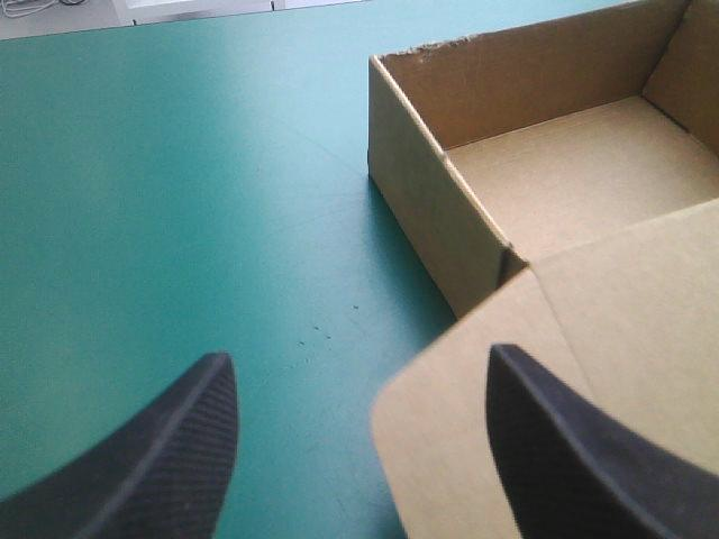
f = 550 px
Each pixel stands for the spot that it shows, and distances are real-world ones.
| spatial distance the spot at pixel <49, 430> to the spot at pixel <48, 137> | 26.5 centimeters. |
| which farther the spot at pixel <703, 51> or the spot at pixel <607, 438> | The spot at pixel <703, 51>. |
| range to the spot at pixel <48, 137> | 46.6 centimeters. |
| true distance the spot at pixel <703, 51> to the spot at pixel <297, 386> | 39.9 centimeters. |
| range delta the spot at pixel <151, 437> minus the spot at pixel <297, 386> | -23.5 centimeters. |
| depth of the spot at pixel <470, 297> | 31.5 centimeters. |
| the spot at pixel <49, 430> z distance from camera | 30.4 centimeters. |
